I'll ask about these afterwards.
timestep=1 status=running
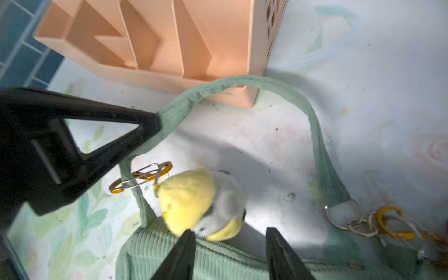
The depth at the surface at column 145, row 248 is 16.3 centimeters.
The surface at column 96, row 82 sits 31.5 centimeters from the camera.
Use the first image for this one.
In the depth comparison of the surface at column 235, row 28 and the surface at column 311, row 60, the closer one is the surface at column 235, row 28.
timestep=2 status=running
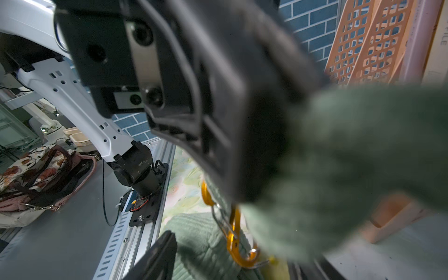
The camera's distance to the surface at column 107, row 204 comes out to 47.8 centimeters.
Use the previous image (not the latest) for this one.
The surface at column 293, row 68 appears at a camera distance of 20.0 centimeters.
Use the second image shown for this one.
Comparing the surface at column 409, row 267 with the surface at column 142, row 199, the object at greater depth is the surface at column 142, row 199.
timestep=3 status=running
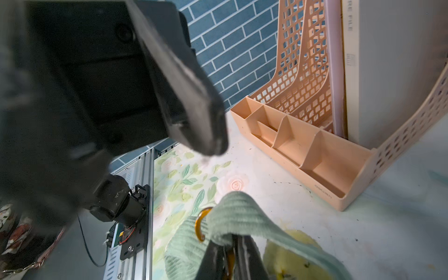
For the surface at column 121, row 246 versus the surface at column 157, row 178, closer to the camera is the surface at column 121, row 246.
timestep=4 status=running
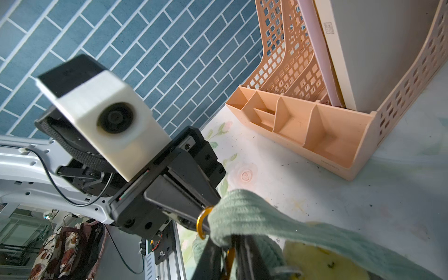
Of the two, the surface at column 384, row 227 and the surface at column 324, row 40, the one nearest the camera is the surface at column 324, row 40.
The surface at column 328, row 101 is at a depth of 28.1 centimeters.
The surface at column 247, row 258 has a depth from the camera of 6.8 centimeters.
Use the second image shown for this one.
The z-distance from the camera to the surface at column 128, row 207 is 44.5 centimeters.
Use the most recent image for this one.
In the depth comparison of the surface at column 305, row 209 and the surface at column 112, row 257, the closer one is the surface at column 305, row 209.
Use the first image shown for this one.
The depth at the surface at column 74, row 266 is 23.8 centimeters.
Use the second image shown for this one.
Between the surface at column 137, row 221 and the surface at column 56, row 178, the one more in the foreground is the surface at column 137, row 221.
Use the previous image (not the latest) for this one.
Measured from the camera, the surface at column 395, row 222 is 23.5 centimeters away.
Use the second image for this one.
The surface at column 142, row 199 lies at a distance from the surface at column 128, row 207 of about 5.4 centimeters.
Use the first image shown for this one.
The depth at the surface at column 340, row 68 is 18.4 centimeters.
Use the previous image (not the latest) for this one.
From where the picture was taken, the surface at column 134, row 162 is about 67.1 centimeters away.
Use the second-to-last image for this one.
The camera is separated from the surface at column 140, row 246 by 38.0 centimeters.
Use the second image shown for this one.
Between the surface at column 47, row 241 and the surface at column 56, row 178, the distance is 20.2 centimeters.
